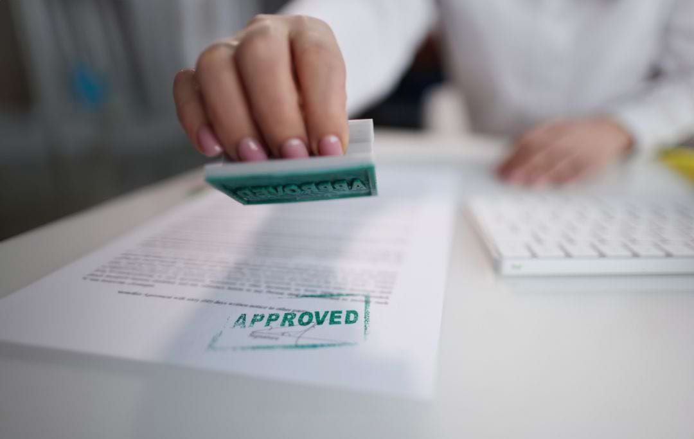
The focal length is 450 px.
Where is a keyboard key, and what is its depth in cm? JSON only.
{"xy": [613, 249], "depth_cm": 19.2}
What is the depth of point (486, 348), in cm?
14.9
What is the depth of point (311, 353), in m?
0.138
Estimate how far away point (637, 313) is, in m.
0.167
